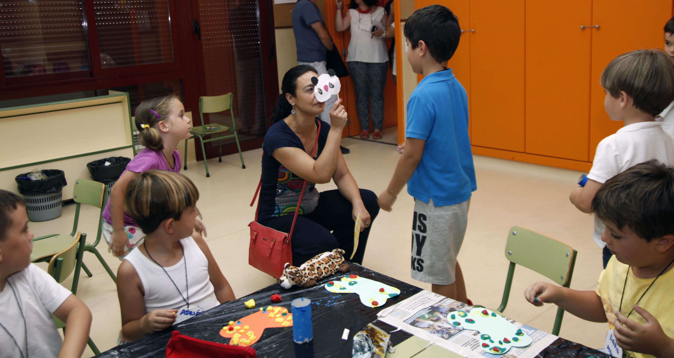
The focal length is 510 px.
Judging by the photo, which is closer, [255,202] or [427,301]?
[427,301]

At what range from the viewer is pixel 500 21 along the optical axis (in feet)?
14.9

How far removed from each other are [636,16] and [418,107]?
2.78 m

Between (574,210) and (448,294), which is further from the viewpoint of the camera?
(574,210)

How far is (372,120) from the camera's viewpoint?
6.51 m

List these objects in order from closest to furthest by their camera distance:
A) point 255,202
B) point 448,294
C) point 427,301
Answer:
point 427,301 < point 448,294 < point 255,202

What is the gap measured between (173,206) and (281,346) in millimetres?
554

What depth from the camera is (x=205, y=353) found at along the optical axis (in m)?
1.24

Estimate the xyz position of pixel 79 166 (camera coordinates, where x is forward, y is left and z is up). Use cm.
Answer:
(432, 217, 11)

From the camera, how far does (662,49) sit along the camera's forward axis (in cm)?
361

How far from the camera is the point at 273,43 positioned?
235 inches

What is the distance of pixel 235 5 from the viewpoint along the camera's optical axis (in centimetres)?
570

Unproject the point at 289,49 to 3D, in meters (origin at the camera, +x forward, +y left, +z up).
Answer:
(6.11, 0.57, 1.54)

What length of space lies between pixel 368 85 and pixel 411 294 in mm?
4653

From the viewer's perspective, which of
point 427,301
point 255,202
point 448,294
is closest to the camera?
point 427,301

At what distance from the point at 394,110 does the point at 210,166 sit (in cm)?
259

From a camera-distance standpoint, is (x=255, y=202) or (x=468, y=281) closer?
(x=468, y=281)

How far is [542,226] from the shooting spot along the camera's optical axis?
336 cm

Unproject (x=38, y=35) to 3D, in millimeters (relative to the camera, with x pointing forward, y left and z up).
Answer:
(4594, 2680, 1289)

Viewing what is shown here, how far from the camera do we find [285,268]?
5.55 ft

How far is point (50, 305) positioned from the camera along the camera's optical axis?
57.5 inches

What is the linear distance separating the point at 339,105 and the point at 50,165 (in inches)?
119

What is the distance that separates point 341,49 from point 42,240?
417cm
